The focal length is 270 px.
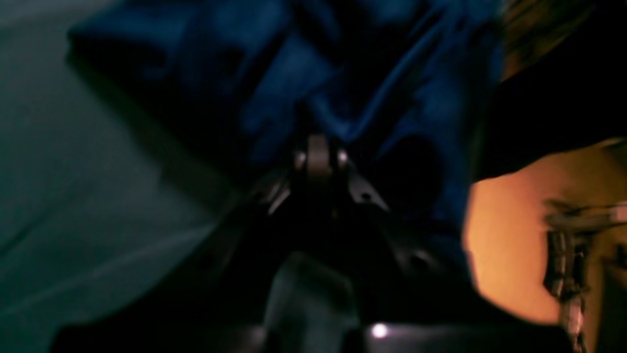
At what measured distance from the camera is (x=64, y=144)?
0.12m

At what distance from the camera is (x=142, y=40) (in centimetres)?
12.1

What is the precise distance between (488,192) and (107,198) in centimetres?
179.5

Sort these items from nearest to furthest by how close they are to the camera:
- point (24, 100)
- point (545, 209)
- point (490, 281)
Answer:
point (24, 100) < point (490, 281) < point (545, 209)

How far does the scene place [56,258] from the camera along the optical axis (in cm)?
10.5

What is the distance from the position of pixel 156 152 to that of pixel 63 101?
44 mm

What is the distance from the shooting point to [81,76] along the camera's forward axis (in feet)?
0.41

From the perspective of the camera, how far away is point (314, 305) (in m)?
0.14

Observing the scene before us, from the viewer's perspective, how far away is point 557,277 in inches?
62.47

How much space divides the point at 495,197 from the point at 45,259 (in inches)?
73.31

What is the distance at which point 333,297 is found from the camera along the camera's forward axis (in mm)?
145

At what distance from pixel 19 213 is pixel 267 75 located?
11.7 cm

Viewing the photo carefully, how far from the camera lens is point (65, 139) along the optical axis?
0.381 feet

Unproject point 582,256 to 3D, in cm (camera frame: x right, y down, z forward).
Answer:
(172.3, 50.1, 170.7)

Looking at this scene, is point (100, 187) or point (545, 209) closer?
point (100, 187)

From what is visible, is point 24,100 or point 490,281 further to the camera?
point 490,281

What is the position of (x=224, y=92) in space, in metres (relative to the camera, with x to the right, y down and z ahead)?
(-0.046, -0.042, 0.128)
